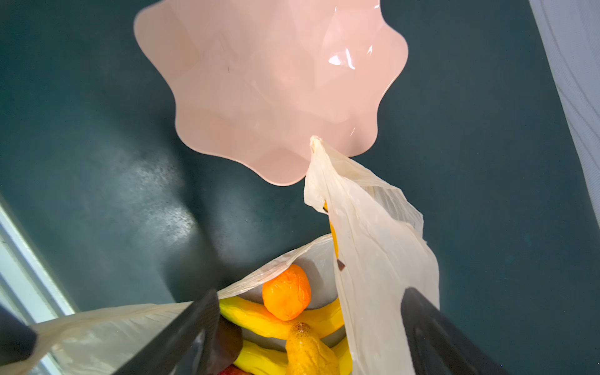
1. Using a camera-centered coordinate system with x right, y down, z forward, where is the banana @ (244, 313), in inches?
(-2.7, 5.5, 9.4)
